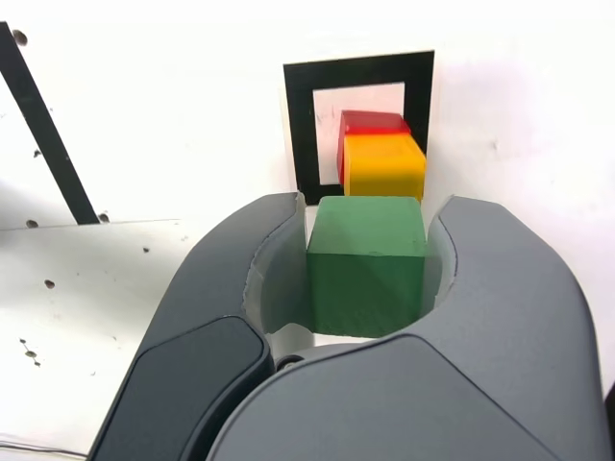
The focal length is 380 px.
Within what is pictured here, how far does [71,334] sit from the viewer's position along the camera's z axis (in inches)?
15.33

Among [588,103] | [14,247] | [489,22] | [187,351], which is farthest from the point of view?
[14,247]

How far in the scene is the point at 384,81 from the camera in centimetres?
24.9

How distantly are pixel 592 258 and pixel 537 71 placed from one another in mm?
178

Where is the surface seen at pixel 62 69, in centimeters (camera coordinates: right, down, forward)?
(-16.3, -10.9, 25.0)

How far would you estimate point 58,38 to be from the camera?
0.789 ft

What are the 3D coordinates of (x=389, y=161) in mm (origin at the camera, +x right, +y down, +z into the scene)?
(46, -38, 205)

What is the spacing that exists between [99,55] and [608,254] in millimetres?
424

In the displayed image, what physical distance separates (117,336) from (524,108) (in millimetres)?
419

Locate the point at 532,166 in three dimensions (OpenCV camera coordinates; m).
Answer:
(0.170, -0.048, 0.278)

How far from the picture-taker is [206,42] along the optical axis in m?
0.24

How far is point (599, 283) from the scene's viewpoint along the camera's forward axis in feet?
1.10

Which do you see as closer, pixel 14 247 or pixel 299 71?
pixel 299 71

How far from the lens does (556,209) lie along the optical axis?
29.6 centimetres

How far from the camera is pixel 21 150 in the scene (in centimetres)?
28.2

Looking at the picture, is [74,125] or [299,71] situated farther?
[74,125]

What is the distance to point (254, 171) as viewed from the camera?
0.937ft

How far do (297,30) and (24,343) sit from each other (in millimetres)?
420

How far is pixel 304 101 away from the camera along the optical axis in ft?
0.84

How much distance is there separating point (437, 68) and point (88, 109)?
0.24 m

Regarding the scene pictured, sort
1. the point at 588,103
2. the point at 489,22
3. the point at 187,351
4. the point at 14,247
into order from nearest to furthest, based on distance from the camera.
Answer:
the point at 187,351 < the point at 489,22 < the point at 588,103 < the point at 14,247

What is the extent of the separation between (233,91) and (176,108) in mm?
43

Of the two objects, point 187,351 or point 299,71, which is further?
point 299,71
